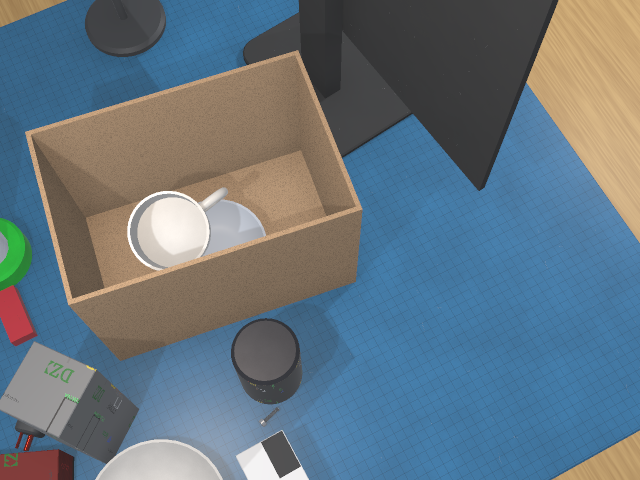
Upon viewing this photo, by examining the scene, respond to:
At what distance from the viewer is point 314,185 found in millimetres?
1101

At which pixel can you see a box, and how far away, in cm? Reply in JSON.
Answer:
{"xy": [69, 403], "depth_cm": 79.9}

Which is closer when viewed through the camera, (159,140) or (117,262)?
(159,140)

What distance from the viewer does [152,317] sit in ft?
3.03

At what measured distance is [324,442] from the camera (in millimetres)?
981

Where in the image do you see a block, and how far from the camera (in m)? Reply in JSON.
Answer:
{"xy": [15, 316], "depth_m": 1.023}

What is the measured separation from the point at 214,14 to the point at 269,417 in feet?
1.89

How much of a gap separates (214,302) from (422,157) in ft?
1.16

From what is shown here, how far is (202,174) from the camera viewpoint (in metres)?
1.09

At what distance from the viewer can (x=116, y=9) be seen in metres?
1.17

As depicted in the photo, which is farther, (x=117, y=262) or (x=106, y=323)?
(x=117, y=262)

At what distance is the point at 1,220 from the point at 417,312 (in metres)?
0.52

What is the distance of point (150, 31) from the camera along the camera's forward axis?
1.17 meters

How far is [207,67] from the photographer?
1.17 m

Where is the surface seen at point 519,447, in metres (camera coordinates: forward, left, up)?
(0.977, -0.229, -0.238)

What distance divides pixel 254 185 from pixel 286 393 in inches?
11.16

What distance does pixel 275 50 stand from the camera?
1.17 meters

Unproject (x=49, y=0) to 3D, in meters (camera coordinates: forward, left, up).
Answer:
(1.977, 0.628, 0.556)

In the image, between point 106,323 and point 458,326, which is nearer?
point 106,323
